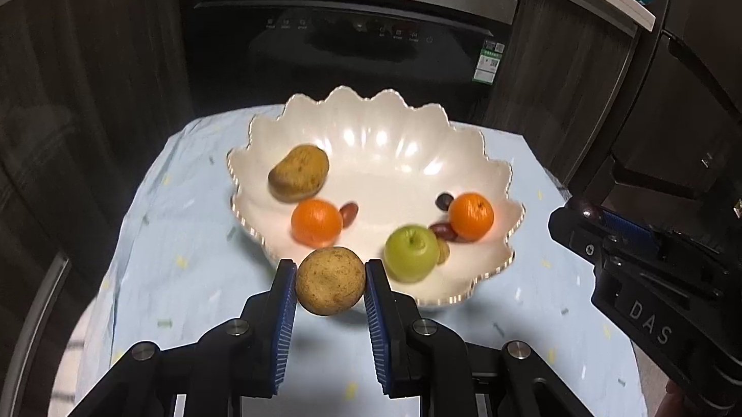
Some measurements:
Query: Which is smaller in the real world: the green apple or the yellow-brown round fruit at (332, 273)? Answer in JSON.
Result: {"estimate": "yellow-brown round fruit"}
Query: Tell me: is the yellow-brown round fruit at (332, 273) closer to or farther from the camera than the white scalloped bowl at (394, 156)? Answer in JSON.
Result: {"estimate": "closer"}
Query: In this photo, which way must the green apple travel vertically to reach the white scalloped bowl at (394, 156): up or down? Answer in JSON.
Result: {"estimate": "up"}
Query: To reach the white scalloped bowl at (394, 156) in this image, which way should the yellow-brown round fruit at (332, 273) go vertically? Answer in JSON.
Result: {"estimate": "up"}
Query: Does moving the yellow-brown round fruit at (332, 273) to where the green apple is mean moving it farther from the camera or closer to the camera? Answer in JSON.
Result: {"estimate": "farther"}
